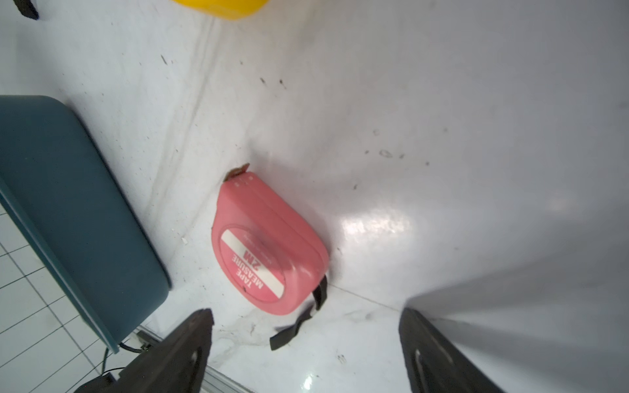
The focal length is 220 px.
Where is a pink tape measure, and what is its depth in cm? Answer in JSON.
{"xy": [269, 250], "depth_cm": 9.7}
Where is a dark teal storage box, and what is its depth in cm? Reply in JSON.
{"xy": [64, 202], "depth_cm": 17.9}
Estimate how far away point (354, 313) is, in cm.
11.4
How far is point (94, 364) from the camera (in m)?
0.600
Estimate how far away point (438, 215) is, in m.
0.074
